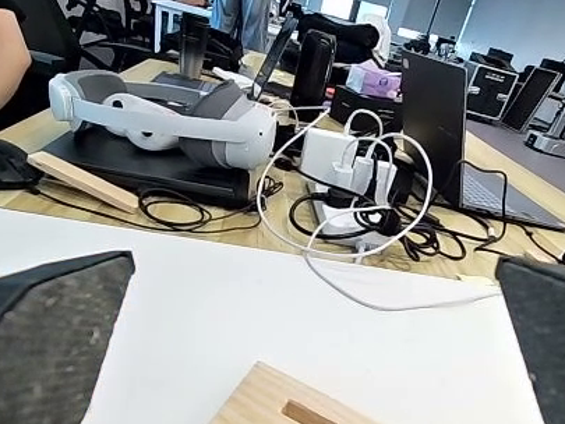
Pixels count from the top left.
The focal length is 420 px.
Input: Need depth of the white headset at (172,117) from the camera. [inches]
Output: 21.8 inches
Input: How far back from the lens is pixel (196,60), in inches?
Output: 50.5 inches
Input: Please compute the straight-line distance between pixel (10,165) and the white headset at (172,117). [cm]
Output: 18.3 centimetres
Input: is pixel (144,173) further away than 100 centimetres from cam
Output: no
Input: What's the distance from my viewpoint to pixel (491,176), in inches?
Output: 39.3 inches
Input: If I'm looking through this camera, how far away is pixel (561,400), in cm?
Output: 6.6 centimetres
